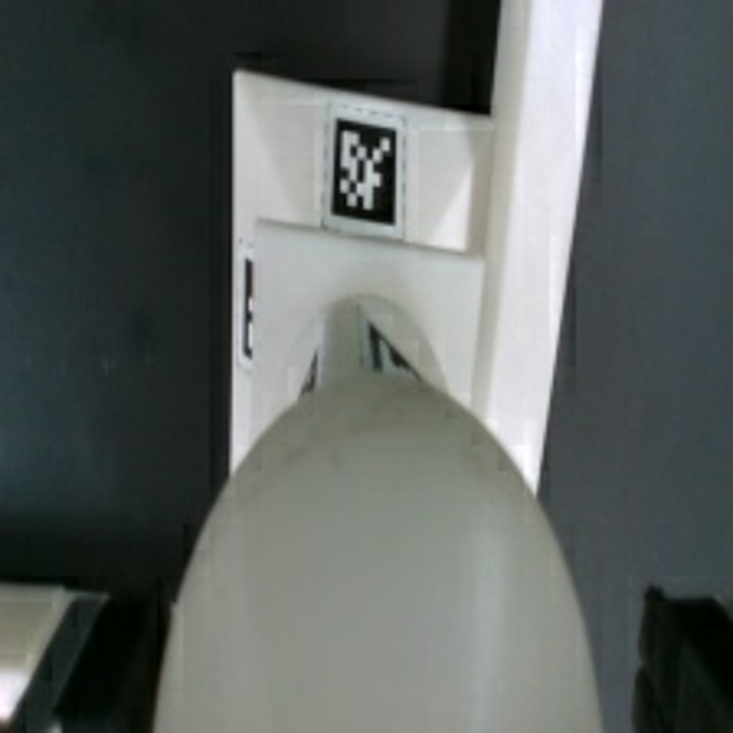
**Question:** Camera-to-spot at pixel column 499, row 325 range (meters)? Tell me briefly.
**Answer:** Maybe 0.164 metres.

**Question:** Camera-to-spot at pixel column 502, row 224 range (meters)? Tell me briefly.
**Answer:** Maybe 0.163 metres.

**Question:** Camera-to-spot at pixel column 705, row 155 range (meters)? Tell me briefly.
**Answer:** Maybe 0.190 metres.

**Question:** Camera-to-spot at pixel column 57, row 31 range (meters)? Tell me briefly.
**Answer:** Maybe 0.169 metres.

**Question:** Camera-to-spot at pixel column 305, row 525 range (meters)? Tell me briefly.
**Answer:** Maybe 0.063 metres.

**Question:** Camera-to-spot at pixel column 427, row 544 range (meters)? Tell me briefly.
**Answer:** Maybe 0.063 metres.

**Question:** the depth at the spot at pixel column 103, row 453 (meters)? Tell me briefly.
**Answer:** 0.196 metres from the camera.

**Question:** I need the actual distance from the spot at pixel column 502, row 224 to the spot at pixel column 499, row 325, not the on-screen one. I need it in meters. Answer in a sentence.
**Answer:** They're about 0.018 metres apart.

